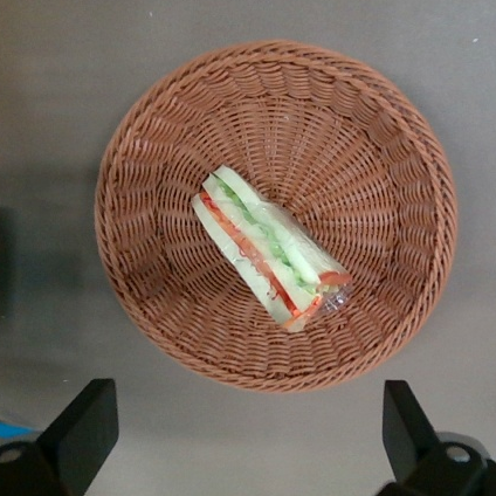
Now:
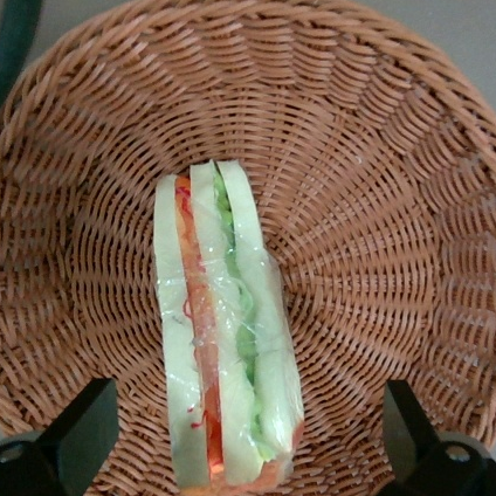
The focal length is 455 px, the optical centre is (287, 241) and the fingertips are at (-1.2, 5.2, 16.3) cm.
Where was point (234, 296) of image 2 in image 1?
[259, 232]
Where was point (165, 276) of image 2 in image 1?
[223, 245]
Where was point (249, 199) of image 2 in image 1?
[242, 182]
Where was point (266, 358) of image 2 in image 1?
[289, 250]
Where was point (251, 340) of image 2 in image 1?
[278, 247]
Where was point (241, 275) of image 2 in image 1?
[257, 221]
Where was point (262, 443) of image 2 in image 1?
[305, 286]
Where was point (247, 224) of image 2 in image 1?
[246, 193]
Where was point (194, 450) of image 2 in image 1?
[280, 308]
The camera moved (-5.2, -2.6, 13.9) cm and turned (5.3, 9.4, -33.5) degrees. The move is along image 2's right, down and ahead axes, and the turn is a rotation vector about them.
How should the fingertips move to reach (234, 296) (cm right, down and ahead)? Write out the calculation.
In image 1: (259, 232)
Lens distortion: small
Corrected for the turn = (259, 232) rotated by (-5.3, -9.4, 33.5) degrees = (185, 236)
Shift in y = 236 - 296 = -60 px
Pixels from centre = 236 - 241 = -5 px
Depth = (focal length * move down - pixels from centre * move ahead) / shift = (455 * (-2.6) - (-5) * 13.9) / (-60) = (-1183 - (-69.5)) / (-60) = -1113.5 / (-60) = 18.6 cm
Right of the camera = (x - centre x) * depth / focal length = (234 - 287) * 18.6 / 455 = -2.2 cm
Down from the camera = (y - centre y) * depth / focal length = (296 - 241) * 18.6 / 455 = 2.2 cm
Offset = (right, down, depth) - fingertips = (-2.2, 2.2, 18.6) - (-1.2, 5.2, 16.3) = (-1.0, -3.0, 2.3) cm
Would the fingertips close on that exact spot? no
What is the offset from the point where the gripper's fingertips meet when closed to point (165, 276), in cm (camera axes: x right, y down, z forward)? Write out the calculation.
In image 1: (223, 245)
Lens distortion: small
Corrected for the turn = (223, 245) rotated by (-5.3, -9.4, 33.5) degrees = (145, 227)
Shift in y = 227 - 276 = -49 px
Pixels from centre = 227 - 241 = -14 px
Depth = (focal length * move down - pixels from centre * move ahead) / shift = (455 * (-2.6) - (-14) * 13.9) / (-49) = (-1183 - (-194.6)) / (-49) = -988.4 / (-49) = 20.2 cm
Right of the camera = (x - centre x) * depth / focal length = (165 - 287) * 20.2 / 455 = -5.4 cm
Down from the camera = (y - centre y) * depth / focal length = (276 - 241) * 20.2 / 455 = 1.6 cm
Offset = (right, down, depth) - fingertips = (-5.4, 1.6, 20.2) - (-1.2, 5.2, 16.3) = (-4.2, -3.6, 3.9) cm
Would the fingertips close on that exact spot? no
